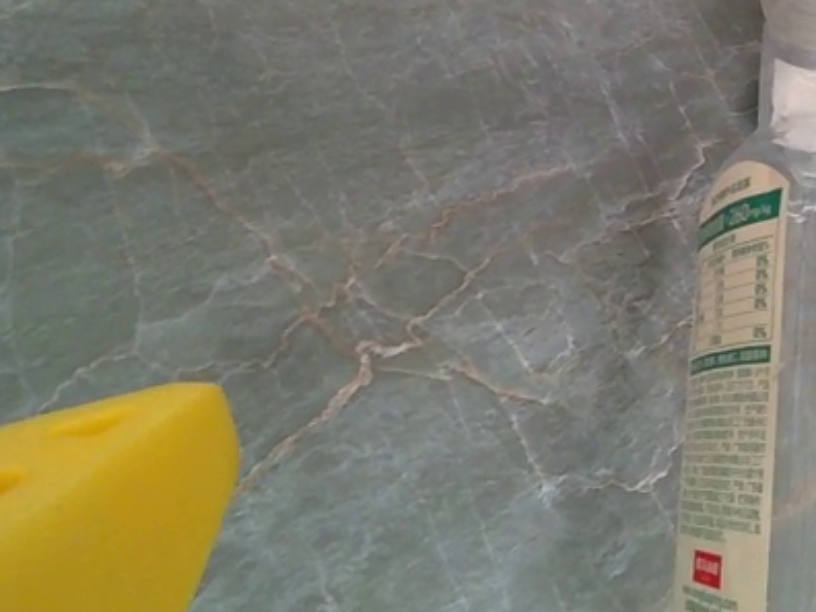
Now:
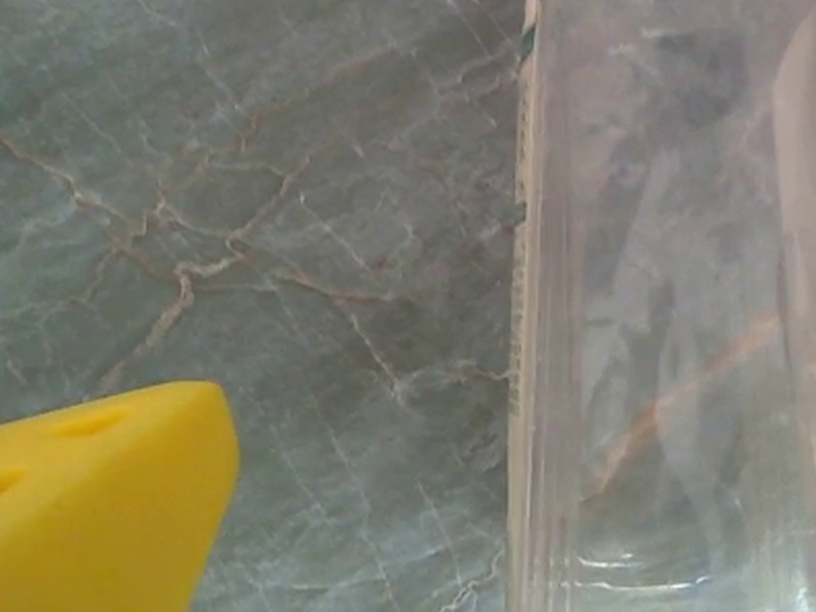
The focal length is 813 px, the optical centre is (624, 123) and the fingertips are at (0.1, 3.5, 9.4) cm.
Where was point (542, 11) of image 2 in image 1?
[788, 185]
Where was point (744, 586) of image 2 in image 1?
out of view
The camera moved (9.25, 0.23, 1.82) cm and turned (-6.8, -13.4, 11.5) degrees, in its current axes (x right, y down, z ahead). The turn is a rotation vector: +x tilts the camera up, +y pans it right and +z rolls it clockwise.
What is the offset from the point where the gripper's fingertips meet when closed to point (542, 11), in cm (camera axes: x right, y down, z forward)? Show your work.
Match in image 1: (788, 185)
Lens distortion: small
Corrected for the turn = (788, 185) rotated by (6.8, 13.4, -11.5) degrees = (999, 33)
Parallax in x = 999 − 542 = 457 px
Pixels from centre = 999 − 624 = 375 px
Depth = (focal length × move right − pixels from centre × move ahead) / parallax = (813 × 9.25 − 375 × 1.82) / 457 = (7520.25 − 682.5) / 457 = 6837.75 / 457 = 15.0 cm
Right of the camera = (x − centre x) × depth / focal length = (542 − 624) × 15.0 / 813 = -1.5 cm
Down from the camera = (y − centre y) × depth / focal length = (11 − 123) × 15.0 / 813 = -2.1 cm
From the fingertips = (right, down, depth) − fingertips = (-1.5, -2.1, 15.0) − (0.1, 3.5, 9.4) = (-1.6, -5.6, 5.6) cm
Between the fingers? no
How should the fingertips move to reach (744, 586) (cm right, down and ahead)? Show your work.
Match in image 1: out of view, so can't triangulate
Estimated depth ≈ 13.7 cm
Right of the camera = (x − centre x) × depth / focal length = (744 − 624) × 13.7 / 813 = 2.0 cm
Down from the camera = (y − centre y) × depth / focal length = (586 − 123) × 13.7 / 813 = 7.8 cm
From the fingertips = (right, down, depth) − fingertips = (2.0, 7.8, 13.7) − (0.1, 3.5, 9.4) = (1.9, 4.3, 4.3) cm
Between the fingers? no
